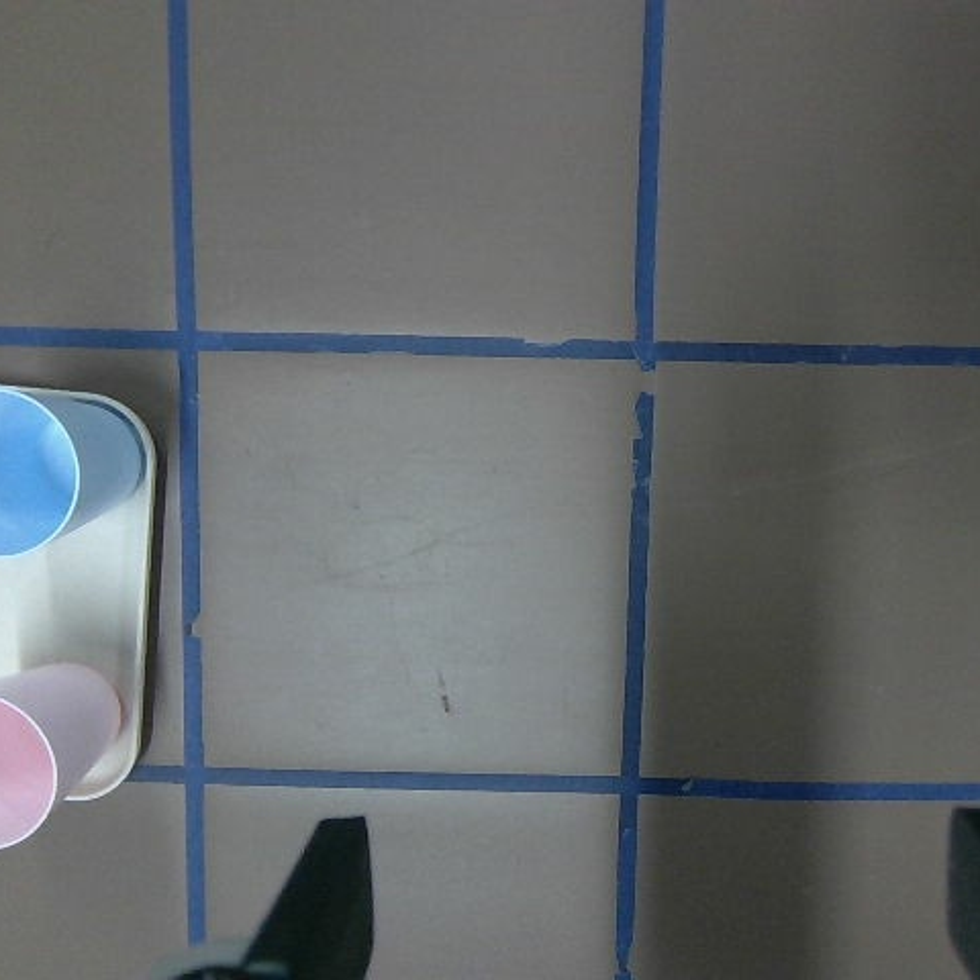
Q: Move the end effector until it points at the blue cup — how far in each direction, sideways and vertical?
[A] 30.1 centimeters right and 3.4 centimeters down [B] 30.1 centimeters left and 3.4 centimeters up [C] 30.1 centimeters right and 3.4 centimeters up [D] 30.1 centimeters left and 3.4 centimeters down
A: [B] 30.1 centimeters left and 3.4 centimeters up
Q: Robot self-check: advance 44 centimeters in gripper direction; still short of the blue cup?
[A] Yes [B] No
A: [B] No
